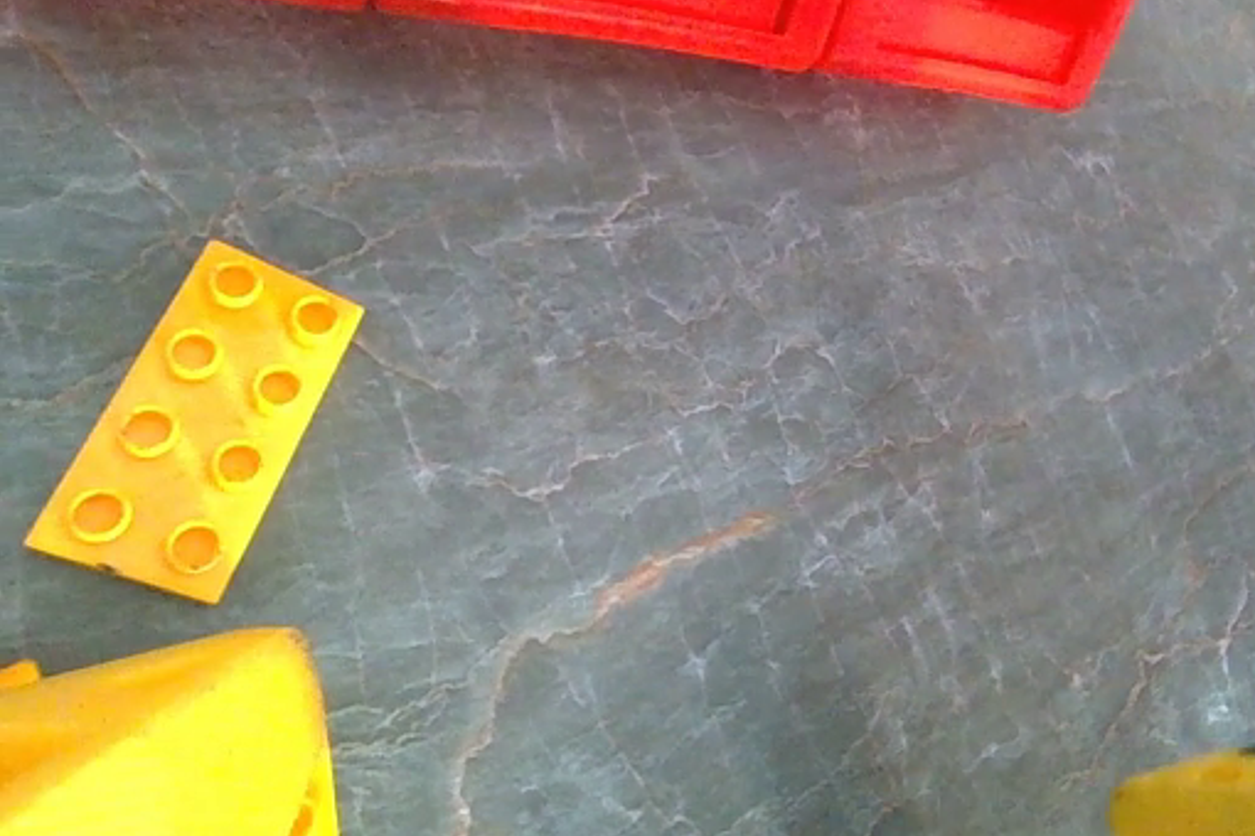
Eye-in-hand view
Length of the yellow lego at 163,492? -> approx. 6.2 centimetres
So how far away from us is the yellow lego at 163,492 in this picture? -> approx. 17.4 centimetres
